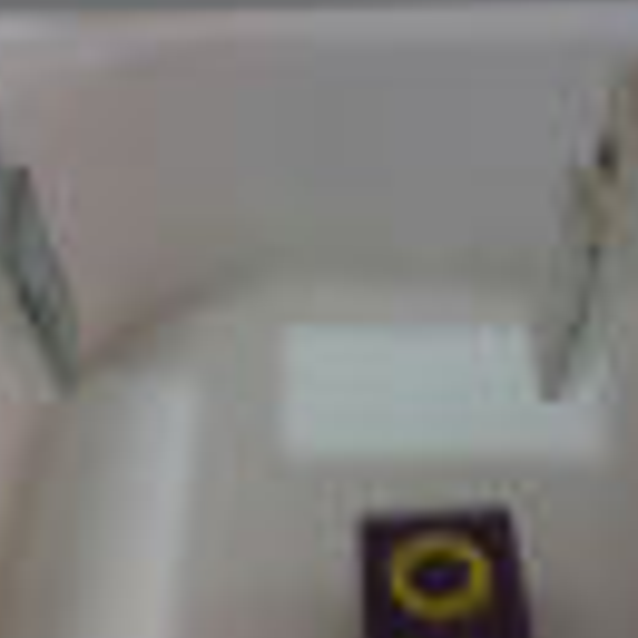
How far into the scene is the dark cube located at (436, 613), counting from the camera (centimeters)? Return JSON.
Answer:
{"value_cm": 21.9}
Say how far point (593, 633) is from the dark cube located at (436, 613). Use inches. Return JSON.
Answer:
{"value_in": 2.3}
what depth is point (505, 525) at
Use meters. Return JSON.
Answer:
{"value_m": 0.230}
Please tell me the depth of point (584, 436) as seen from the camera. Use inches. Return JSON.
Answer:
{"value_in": 11.3}
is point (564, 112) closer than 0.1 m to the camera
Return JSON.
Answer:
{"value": false}
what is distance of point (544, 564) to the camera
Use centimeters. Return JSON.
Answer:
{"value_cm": 26.5}
